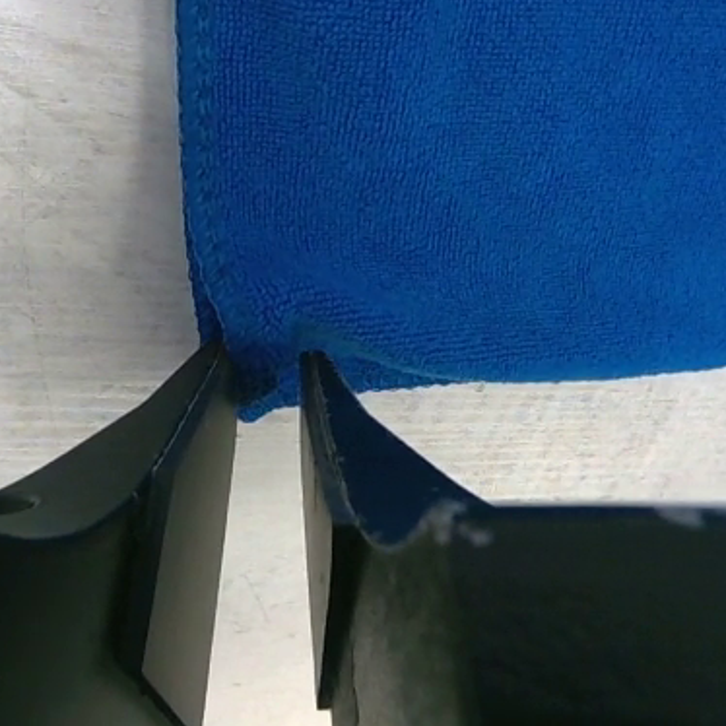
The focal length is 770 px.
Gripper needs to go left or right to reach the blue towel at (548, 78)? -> right
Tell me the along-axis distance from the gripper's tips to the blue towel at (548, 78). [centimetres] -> roughly 3.8 cm
